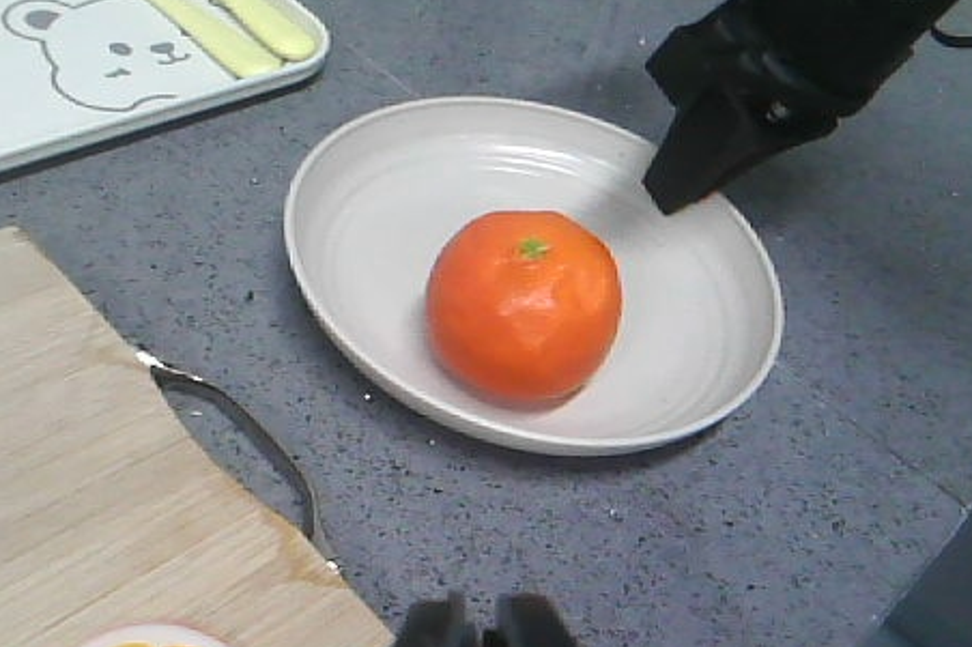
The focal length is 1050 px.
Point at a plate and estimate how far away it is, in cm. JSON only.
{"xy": [403, 175], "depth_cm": 45.2}
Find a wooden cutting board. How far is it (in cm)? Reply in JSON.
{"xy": [1, 493], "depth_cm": 30.6}
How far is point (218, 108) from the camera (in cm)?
47.6
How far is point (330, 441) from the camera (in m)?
0.365
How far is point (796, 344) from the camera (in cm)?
45.3
